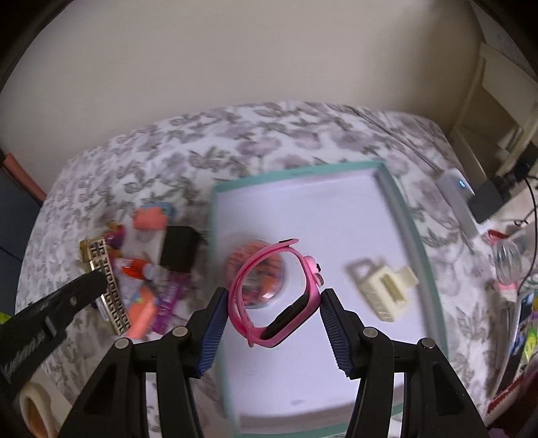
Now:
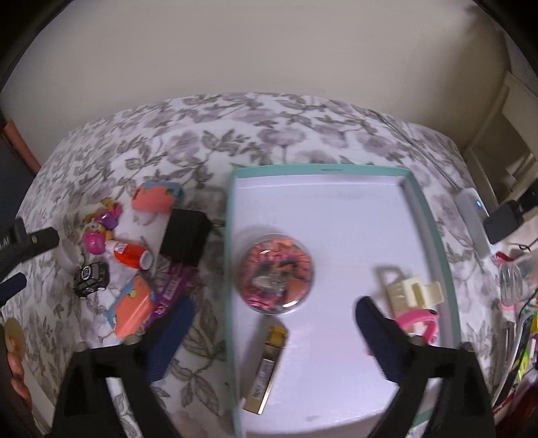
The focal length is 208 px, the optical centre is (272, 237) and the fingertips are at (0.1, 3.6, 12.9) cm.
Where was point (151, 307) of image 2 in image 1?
[155, 310]
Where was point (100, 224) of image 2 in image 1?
[108, 245]
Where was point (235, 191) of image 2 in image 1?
[217, 205]
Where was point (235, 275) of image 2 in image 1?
[220, 277]
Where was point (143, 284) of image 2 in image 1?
[148, 292]
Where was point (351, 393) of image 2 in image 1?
[332, 379]
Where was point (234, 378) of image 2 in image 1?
[225, 366]
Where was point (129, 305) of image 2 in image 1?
[137, 310]
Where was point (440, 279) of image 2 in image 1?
[419, 266]
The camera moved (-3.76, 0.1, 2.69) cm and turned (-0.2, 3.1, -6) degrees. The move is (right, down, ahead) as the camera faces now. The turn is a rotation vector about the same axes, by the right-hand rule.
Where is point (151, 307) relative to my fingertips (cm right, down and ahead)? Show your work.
Match in image 1: (155, 310)
Lens distortion: too large to triangulate
Depth ≈ 17.2 cm
Right of the camera ≈ -12.1 cm
Down from the camera ≈ 6.9 cm
Offset = (right, down, depth) − fingertips = (-12.1, 6.9, 17.2) − (0.1, 3.6, 12.9) = (-12.2, 3.3, 4.3) cm
Would closing now pinch that exact spot? no
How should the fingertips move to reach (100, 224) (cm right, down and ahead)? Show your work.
Match in image 1: (108, 245)
Lens distortion: too large to triangulate
Depth ≈ 20.1 cm
Right of the camera ≈ -22.5 cm
Down from the camera ≈ -1.6 cm
Offset = (right, down, depth) − fingertips = (-22.5, -1.6, 20.1) − (0.1, 3.6, 12.9) = (-22.6, -5.2, 7.2) cm
Would closing now pinch that exact spot? no
